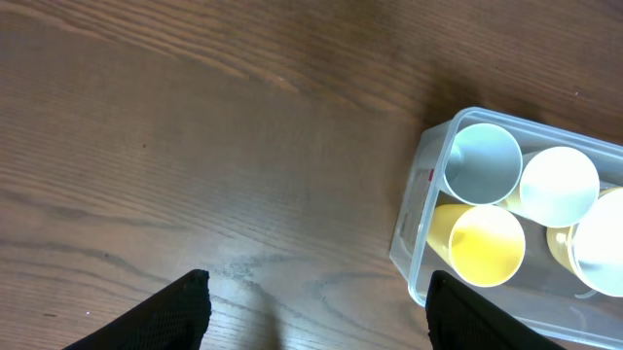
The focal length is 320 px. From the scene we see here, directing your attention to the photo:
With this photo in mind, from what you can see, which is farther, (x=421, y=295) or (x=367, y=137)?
(x=367, y=137)

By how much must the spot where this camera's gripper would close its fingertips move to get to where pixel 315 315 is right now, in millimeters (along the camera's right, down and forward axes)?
(3, 133, 279)

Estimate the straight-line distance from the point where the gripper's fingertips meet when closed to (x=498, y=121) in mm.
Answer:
265

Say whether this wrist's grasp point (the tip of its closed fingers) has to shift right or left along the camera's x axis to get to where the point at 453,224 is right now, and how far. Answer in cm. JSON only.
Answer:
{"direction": "right", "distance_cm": 13.1}

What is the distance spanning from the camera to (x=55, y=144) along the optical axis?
0.343m

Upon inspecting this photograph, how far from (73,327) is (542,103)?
0.611 metres

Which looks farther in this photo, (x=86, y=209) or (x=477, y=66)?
(x=477, y=66)

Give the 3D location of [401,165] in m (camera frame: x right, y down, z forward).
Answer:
(0.104, -0.011, 0.374)

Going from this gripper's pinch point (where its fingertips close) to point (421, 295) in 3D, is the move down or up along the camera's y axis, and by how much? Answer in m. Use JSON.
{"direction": "down", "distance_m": 0.073}

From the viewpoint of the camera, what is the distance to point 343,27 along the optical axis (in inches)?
14.18

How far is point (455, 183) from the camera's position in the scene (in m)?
0.353

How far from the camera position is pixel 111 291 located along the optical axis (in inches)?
13.99

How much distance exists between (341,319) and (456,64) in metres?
0.333

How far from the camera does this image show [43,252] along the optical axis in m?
0.347

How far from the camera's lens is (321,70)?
36.1 centimetres

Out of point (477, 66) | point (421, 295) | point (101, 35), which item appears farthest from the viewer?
point (477, 66)

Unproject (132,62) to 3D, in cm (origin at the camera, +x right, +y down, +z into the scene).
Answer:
(-19.9, -12.4, 34.5)

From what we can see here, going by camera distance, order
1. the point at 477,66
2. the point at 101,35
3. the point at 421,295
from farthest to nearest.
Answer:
the point at 477,66, the point at 101,35, the point at 421,295

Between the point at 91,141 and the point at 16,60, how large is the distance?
11.3 centimetres

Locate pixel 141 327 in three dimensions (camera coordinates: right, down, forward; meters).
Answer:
(-0.035, 0.031, 0.063)

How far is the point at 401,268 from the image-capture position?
34.6 cm

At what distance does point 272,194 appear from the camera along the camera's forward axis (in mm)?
364

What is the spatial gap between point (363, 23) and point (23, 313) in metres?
0.502

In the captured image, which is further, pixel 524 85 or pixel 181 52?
pixel 524 85

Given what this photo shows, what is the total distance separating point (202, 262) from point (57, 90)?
0.246 m

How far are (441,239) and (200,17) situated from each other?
347 millimetres

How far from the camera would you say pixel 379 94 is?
1.205 ft
